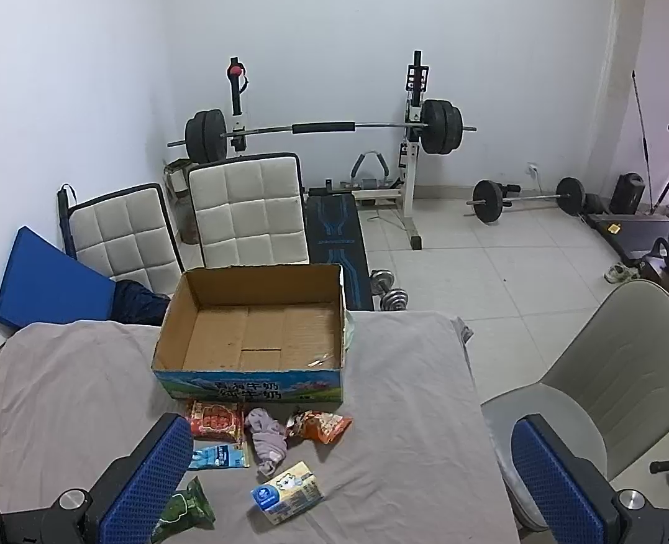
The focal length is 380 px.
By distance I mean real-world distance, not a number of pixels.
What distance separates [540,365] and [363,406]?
121.7 cm

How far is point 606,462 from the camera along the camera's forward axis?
723 mm

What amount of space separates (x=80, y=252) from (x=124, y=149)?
0.591 m

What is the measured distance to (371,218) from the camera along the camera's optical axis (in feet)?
7.634

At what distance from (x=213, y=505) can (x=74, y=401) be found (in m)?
0.393

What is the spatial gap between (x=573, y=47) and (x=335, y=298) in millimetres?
2270

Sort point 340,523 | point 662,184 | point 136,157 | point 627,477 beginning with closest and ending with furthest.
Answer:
1. point 340,523
2. point 627,477
3. point 136,157
4. point 662,184

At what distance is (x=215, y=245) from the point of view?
1302 mm

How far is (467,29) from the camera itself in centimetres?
171.0

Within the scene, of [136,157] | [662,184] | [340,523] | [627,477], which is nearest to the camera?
[340,523]

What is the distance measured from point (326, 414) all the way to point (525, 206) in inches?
95.42

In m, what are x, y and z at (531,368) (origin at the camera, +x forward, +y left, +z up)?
(1.465, -0.865, -0.417)

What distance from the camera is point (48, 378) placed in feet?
2.144

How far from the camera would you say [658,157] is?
2.096m

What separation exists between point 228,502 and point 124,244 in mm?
955

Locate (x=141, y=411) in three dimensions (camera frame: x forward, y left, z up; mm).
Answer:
(624, 377, -258)

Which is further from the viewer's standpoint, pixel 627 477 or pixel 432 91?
pixel 432 91

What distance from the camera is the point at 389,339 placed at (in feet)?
2.482

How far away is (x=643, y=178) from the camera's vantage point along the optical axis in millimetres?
2241

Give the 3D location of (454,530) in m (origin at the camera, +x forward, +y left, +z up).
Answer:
(0.458, -0.178, -0.393)

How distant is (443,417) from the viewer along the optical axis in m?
0.616

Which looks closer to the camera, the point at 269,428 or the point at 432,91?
the point at 269,428

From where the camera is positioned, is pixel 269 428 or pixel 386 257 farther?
pixel 386 257
